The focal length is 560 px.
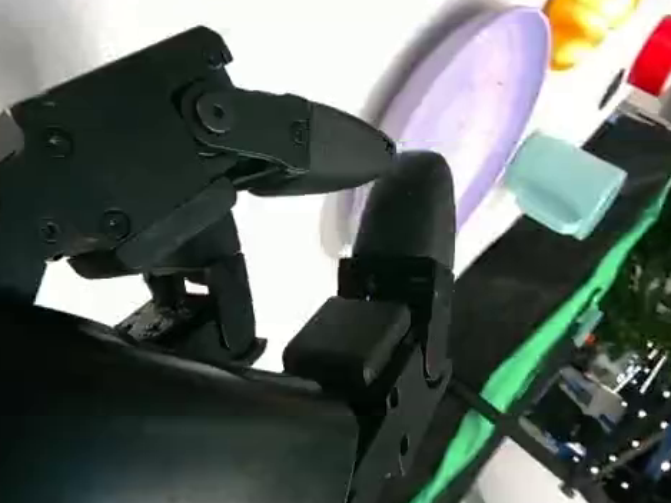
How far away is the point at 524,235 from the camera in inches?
39.96

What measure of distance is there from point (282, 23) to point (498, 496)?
5.453 ft

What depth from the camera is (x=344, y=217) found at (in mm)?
339

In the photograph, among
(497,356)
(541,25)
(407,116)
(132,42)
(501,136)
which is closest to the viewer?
(132,42)

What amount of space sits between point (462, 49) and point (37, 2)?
0.197m

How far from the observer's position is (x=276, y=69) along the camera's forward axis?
0.740 ft

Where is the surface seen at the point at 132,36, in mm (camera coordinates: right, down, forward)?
(-60, -64, 173)

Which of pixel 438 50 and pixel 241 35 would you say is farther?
pixel 438 50

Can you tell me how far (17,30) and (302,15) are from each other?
0.339 ft

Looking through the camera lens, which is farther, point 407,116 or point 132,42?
point 407,116

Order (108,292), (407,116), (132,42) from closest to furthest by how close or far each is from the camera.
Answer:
(132,42)
(108,292)
(407,116)

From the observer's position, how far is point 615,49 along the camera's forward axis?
2.022 feet

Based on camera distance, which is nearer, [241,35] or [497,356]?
[241,35]

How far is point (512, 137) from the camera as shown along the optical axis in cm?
43.0

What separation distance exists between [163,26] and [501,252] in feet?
2.944

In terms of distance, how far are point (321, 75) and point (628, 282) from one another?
14.280 ft

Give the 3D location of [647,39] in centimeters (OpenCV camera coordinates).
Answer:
(39.8, -27.2, 70.4)

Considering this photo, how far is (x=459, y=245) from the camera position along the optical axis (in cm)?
57.9

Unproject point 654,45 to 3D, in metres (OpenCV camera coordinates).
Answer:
(0.408, -0.265, 0.704)

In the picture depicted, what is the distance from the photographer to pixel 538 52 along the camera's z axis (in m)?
0.374

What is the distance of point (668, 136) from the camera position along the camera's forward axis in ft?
3.645

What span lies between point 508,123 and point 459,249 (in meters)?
0.191

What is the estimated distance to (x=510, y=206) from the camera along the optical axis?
0.647 meters
